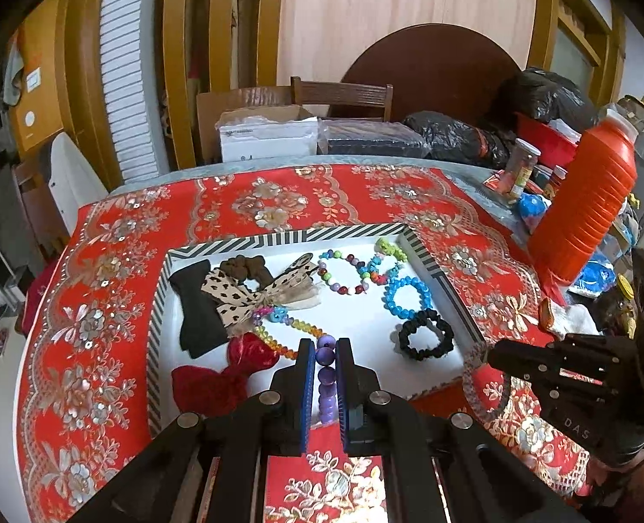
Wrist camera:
<question>The point at (326, 100) is how far from the camera? In centimetres, please.</question>
<answer>About 82.8 cm.</answer>
<question>Give me the depth of the point at (205, 288). In centimetres, please.</question>
<answer>Looks like 25.0 cm.</answer>
<question>Using depth, how far is the point at (326, 100) from the point at (520, 222)? In centimetres, please.</question>
<answer>Close to 74.1 cm.</answer>
<question>Of the point at (254, 305) and the point at (281, 235), which sits deeper in the scene?</question>
<answer>The point at (281, 235), I'd say.</answer>
<question>Order the point at (165, 305) and the point at (520, 222) by distance to the camera: which is closest?</question>
<answer>Going with the point at (165, 305).</answer>
